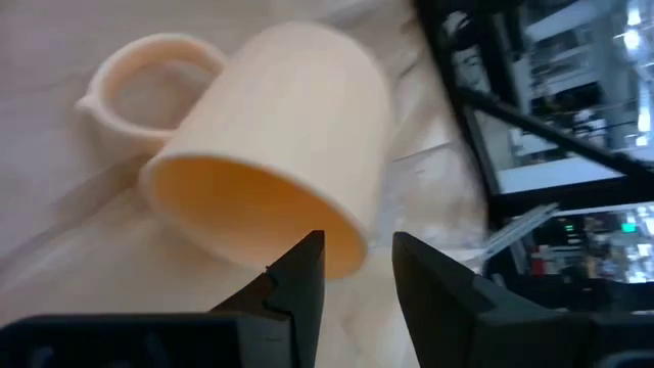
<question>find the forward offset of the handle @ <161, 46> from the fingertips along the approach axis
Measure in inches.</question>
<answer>2.2 inches.</answer>
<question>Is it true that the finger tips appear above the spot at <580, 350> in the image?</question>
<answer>Yes.</answer>
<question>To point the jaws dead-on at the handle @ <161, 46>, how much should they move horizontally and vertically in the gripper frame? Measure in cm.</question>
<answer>Left: 8.2 centimetres, up: 6.4 centimetres.</answer>
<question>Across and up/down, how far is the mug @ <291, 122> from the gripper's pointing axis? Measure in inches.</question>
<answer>Left: 0.9 inches, up: 1.5 inches.</answer>
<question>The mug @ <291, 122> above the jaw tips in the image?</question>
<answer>Yes.</answer>
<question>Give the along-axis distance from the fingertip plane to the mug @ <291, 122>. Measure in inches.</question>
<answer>0.4 inches.</answer>
